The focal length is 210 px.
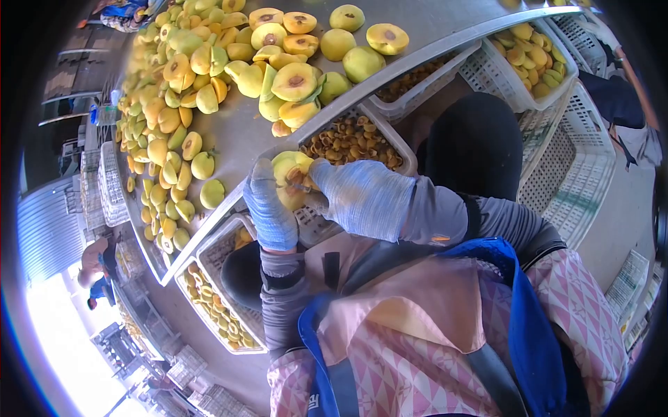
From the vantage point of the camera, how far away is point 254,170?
0.700ft

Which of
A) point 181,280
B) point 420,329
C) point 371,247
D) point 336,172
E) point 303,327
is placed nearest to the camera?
point 420,329

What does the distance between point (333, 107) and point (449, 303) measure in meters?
0.29

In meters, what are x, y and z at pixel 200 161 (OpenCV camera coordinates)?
(-0.326, -0.119, 0.396)

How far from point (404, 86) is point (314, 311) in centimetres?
60.6

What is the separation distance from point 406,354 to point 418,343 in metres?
0.03

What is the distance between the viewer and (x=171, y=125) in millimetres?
361

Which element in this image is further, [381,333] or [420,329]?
[381,333]

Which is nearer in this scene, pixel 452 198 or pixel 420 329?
pixel 420 329

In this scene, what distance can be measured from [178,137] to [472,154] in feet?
2.01

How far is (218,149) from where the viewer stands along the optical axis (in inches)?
16.37

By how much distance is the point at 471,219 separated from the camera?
0.21 m

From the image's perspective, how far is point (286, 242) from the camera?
254 mm

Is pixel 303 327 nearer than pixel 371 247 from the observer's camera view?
Yes

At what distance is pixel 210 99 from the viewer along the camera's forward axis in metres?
0.34

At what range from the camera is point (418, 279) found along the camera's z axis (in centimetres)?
23.7

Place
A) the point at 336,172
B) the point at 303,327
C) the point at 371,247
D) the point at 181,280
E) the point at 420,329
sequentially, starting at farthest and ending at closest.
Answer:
the point at 181,280
the point at 371,247
the point at 303,327
the point at 336,172
the point at 420,329

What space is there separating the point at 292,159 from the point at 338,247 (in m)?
0.27

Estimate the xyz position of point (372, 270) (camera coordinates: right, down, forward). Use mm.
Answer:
(51, 99, 367)

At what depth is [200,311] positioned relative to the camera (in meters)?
0.86

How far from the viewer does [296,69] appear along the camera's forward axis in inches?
10.52

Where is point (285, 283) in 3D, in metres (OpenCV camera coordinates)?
(-0.082, 0.097, 0.280)

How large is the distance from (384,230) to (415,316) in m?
0.09
